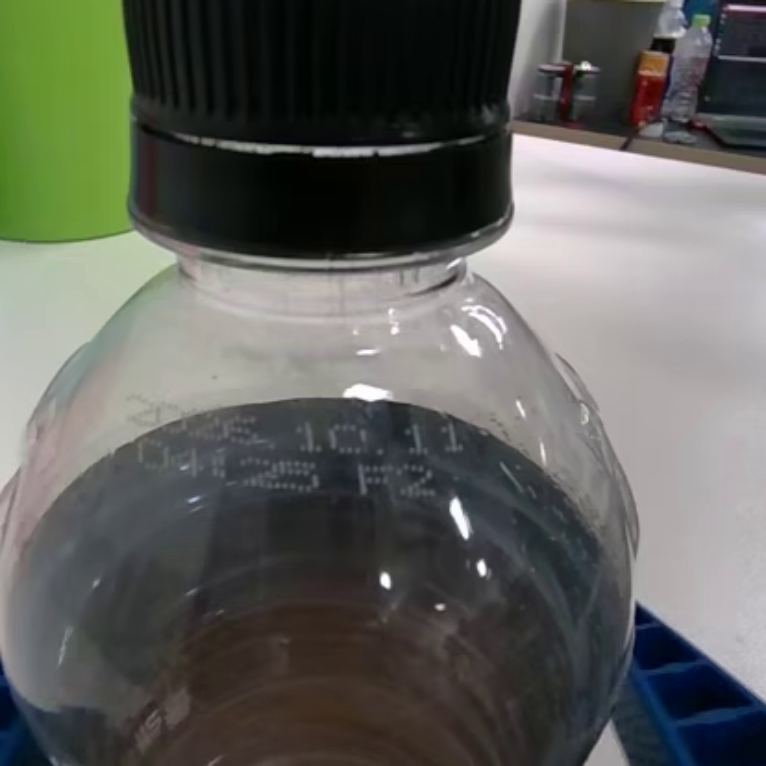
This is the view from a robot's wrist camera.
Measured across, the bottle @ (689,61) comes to seven centimetres.
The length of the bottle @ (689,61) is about twenty-two centimetres.
